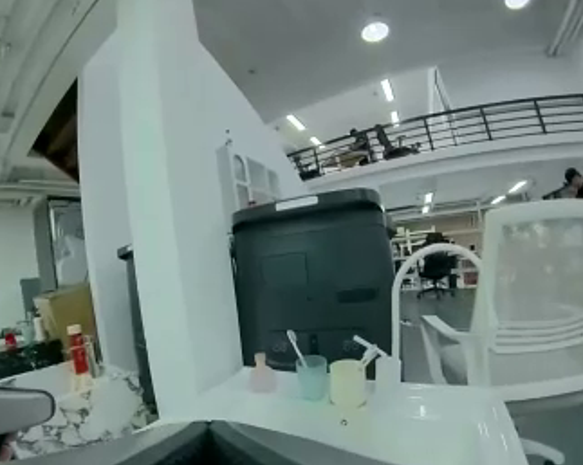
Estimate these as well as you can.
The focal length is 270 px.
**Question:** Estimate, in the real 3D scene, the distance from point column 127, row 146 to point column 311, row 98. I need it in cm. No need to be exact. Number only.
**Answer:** 582

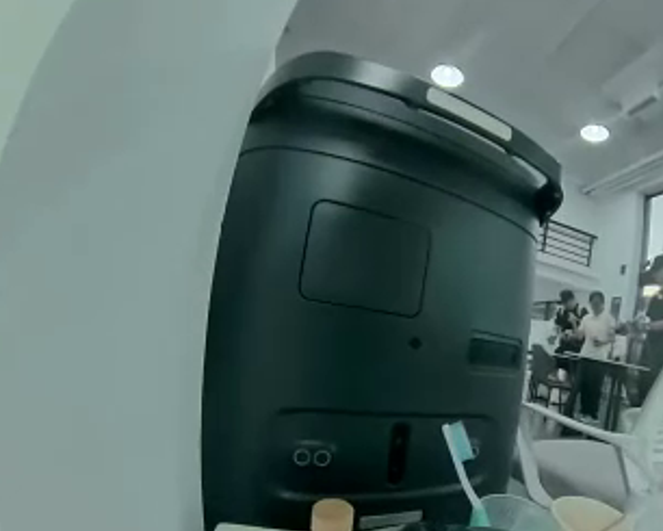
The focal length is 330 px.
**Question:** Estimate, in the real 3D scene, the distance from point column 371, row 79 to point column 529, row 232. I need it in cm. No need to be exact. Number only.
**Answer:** 34

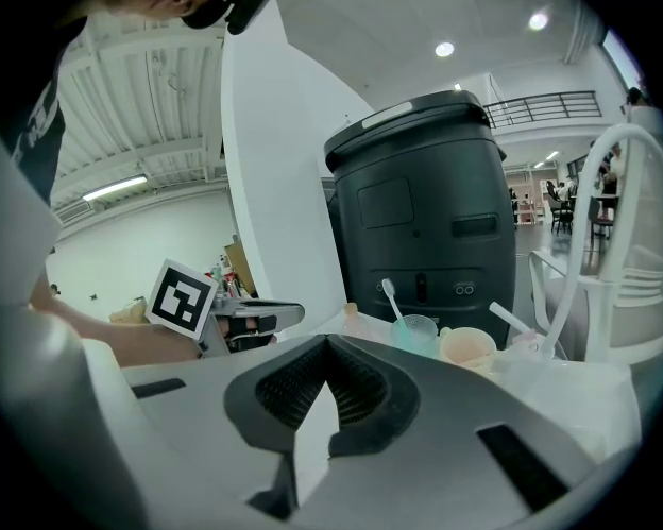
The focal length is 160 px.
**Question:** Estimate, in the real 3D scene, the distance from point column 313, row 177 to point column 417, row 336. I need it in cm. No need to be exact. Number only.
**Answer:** 48

